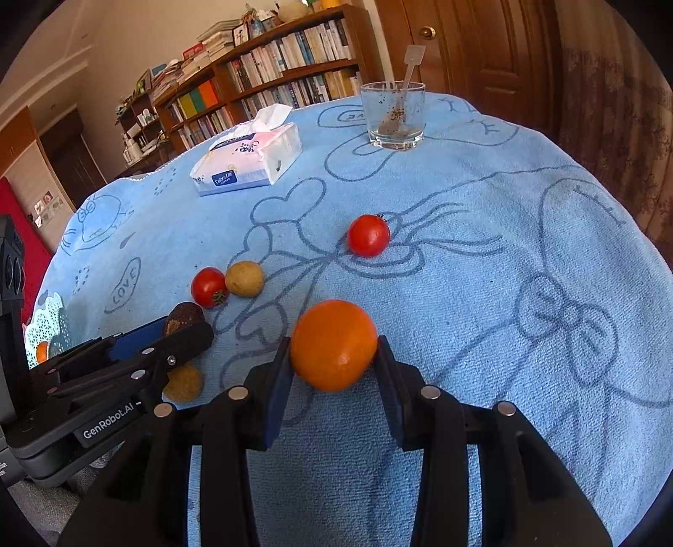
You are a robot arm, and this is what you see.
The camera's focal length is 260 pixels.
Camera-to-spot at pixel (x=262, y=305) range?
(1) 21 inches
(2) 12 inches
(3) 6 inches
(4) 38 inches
3

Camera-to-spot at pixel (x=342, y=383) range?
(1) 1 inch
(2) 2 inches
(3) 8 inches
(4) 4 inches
4

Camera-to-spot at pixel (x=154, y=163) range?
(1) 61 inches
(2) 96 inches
1

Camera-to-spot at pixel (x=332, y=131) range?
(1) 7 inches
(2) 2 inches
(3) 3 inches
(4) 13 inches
4

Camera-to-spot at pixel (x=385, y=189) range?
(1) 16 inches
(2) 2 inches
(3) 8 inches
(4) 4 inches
3

